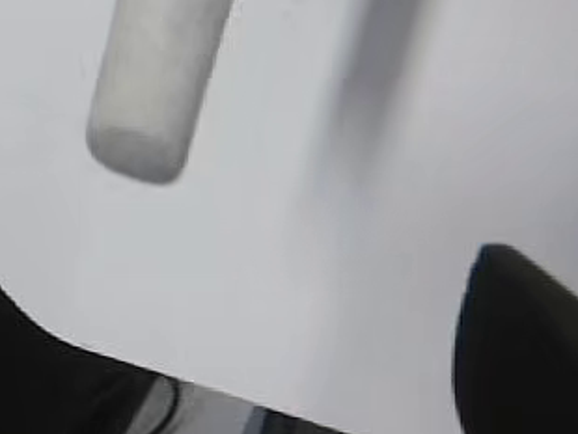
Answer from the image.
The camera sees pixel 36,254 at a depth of 33.1 cm.
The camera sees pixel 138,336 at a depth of 33.6 cm.
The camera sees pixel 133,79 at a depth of 15.4 cm.
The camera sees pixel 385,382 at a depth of 33.0 cm.
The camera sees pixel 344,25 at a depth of 29.2 cm.
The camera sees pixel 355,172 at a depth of 30.8 cm.
